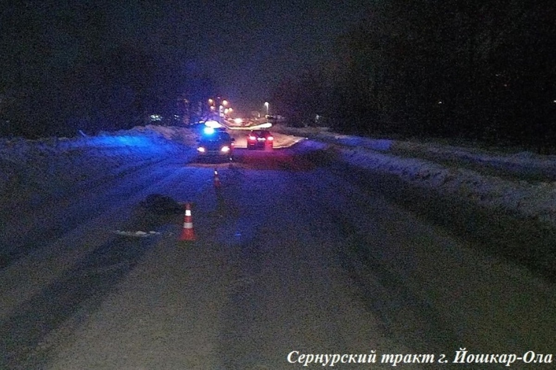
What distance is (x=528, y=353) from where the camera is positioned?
6.32 metres

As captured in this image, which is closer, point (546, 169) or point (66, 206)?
point (66, 206)

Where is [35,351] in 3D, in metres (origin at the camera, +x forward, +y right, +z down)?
(6.32, -2.30, 1.58)

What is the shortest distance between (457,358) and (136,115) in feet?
227

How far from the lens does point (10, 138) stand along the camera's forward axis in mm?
37094

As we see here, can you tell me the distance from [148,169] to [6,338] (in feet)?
79.8

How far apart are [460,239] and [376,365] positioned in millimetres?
6868

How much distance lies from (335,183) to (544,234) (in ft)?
43.6

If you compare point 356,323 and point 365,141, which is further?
point 365,141

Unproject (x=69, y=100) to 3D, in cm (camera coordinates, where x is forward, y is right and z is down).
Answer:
(4975, -1557, -635)

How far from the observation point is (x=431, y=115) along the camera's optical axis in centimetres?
4750

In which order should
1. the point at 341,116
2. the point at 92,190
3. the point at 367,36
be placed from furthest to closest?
the point at 341,116 > the point at 367,36 > the point at 92,190

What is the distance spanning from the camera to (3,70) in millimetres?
38281

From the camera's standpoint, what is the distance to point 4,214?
1588 cm

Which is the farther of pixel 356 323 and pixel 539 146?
pixel 539 146

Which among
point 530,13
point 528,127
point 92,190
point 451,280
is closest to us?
point 451,280

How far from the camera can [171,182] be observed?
24109 millimetres

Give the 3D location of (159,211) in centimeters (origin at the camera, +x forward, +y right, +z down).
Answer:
(1568, -279, 63)

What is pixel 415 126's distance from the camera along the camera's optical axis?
50375mm

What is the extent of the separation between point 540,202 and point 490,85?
2553 centimetres

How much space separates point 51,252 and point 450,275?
646 cm

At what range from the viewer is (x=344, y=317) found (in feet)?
24.5

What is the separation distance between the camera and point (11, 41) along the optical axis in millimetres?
37906
